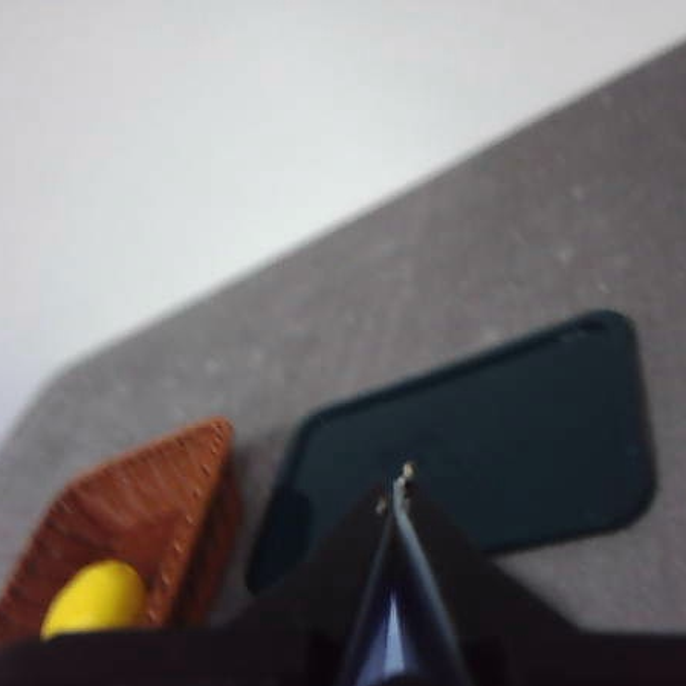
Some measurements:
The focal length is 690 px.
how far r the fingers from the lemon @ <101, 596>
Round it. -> Something like 15 inches.
